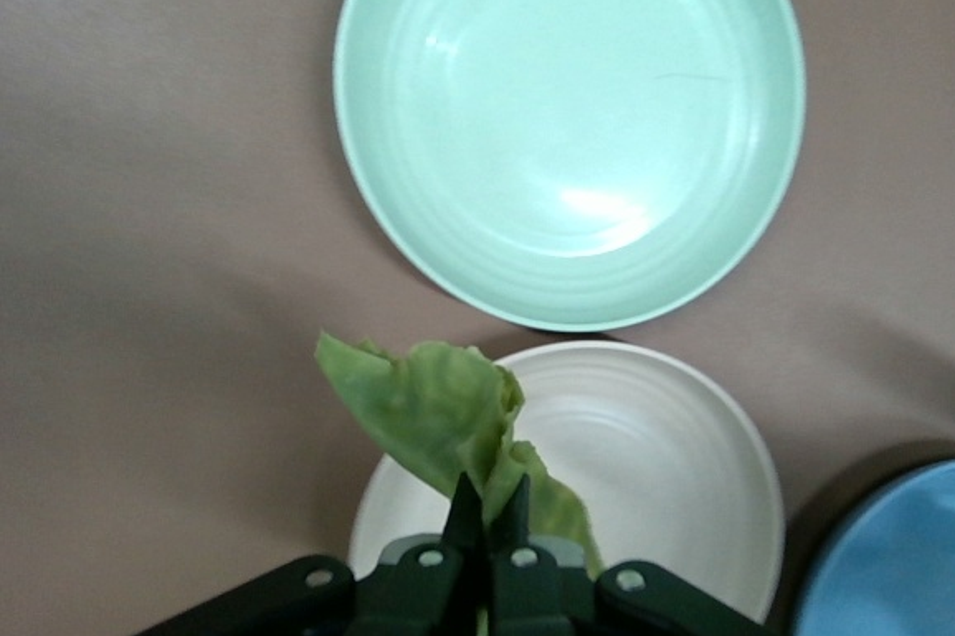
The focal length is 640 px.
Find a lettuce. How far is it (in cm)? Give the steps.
Pixel: (433, 405)
Edges: (344, 342), (586, 509)
Span in the image = √((586 - 344)² + (509 - 342)²) = 294 px
Physical span ≈ 7.3 cm
Depth = focal length · physical span / span in the image = 640 · 7.3 / 294 = 15.9 cm
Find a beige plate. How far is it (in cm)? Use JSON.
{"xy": [661, 463], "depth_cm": 30.1}
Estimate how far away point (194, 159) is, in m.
0.259
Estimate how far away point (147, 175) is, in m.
0.256
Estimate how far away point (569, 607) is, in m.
0.103
